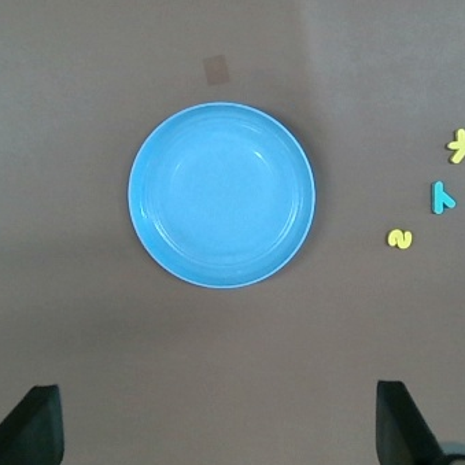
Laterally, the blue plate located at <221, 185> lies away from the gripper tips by 3 cm to the left.
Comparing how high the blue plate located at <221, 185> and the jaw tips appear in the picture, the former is higher.
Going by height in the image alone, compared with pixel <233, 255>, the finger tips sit lower.
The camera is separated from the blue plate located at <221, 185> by 58 cm.
